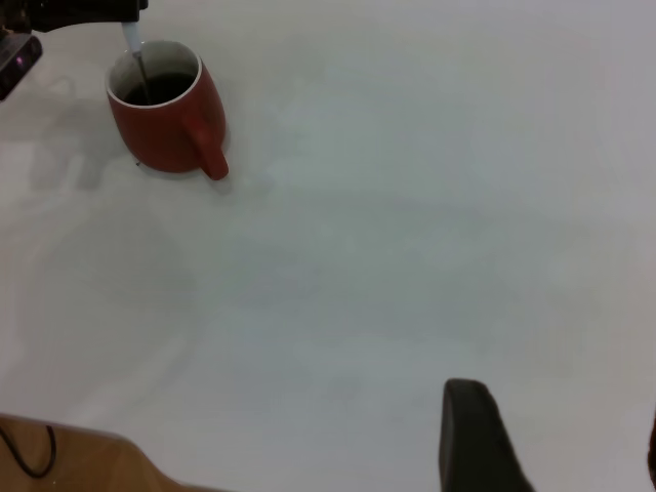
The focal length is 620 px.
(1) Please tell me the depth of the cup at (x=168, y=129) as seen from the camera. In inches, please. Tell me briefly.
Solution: The estimated depth of the cup at (x=168, y=129) from the camera is 21.2 inches.
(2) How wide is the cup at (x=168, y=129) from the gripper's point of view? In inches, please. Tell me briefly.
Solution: The true width of the cup at (x=168, y=129) is 3.7 inches.
